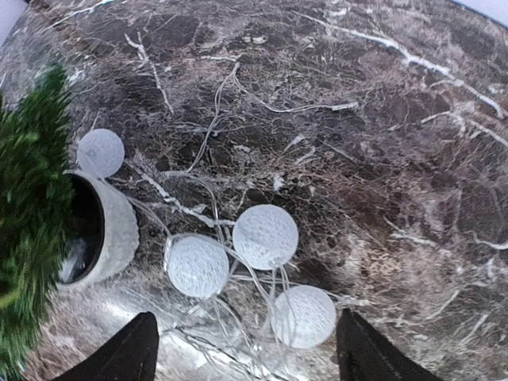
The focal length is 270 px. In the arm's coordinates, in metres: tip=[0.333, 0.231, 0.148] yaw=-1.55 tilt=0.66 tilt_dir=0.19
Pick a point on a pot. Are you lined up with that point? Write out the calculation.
Pot: pixel (111, 230)
Spot straight below the gripper: (269, 283)
Offset right in the image: about -0.118 m
Offset up in the image: about 0.042 m
Image right, in the arm's axes = (cos(yaw), sin(yaw)) = (cos(-1.55), sin(-1.55)) = (0.021, -1.000)
Image up, in the arm's axes = (-sin(yaw), cos(yaw)) = (1.000, 0.021)
Move = offset right * image right + offset up * image up = -0.118 * (0.021, -1.000) + 0.042 * (1.000, 0.021) = (0.040, 0.119) m
Target = tip + move = (0.333, 0.231) + (0.040, 0.119) = (0.373, 0.350) m
Distance to move = sqrt(0.040^2 + 0.119^2) = 0.126 m
Lined up (within 0.02 m)? 0.126 >= 0.02, so no
